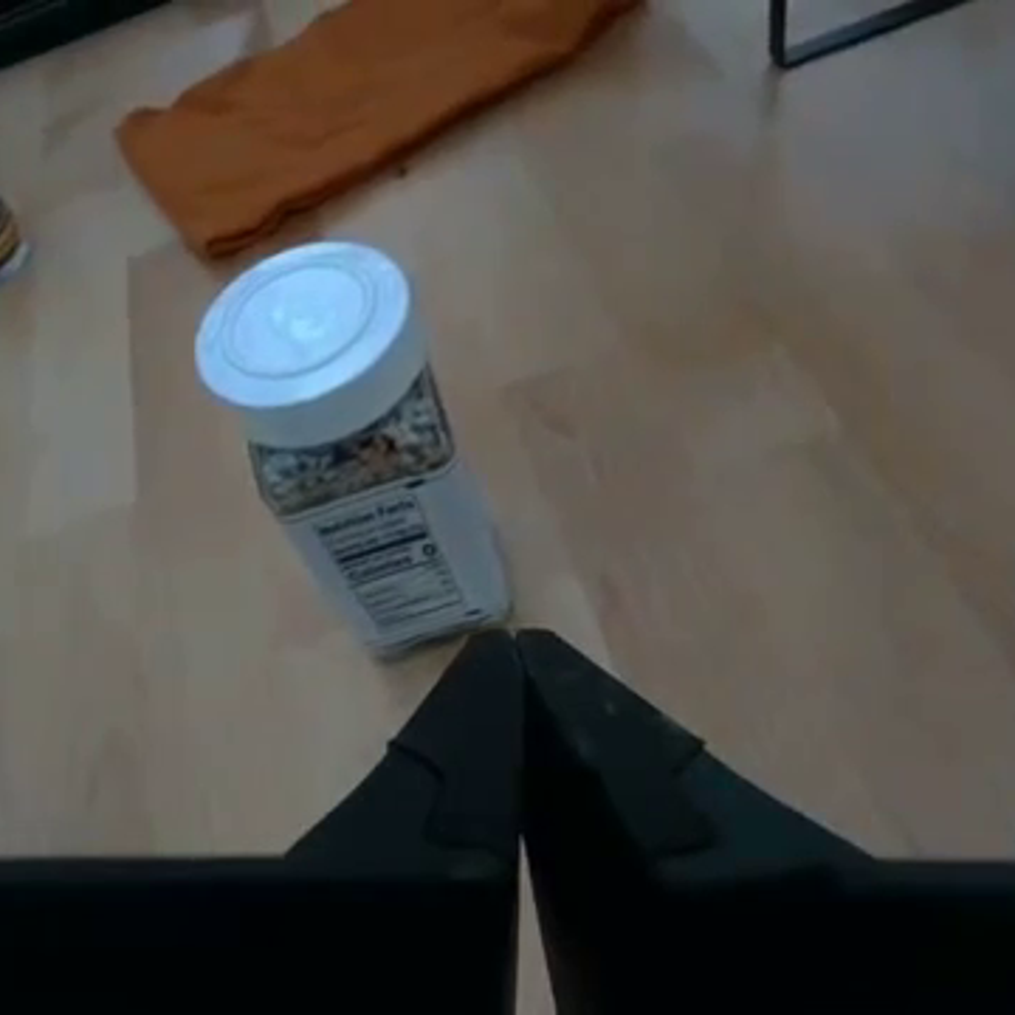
**For a two-finger grasp, how wide is the white-lidded jar located at (311, 348) in inches?**
1.7 inches

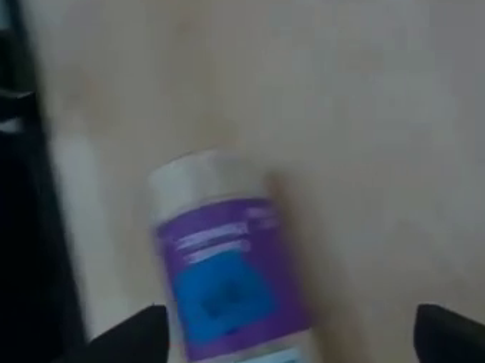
**For a two-finger grasp, how wide is the purple label located at (235, 289) in inches?**
1.6 inches

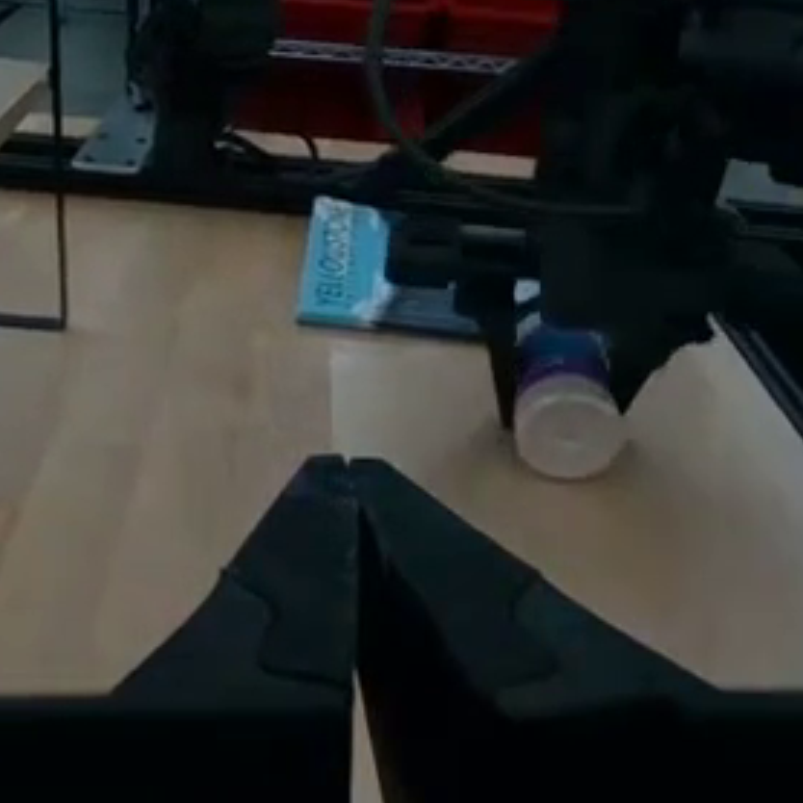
**For a two-finger grasp, how wide is the white lid located at (567, 420) in inches?**
1.9 inches

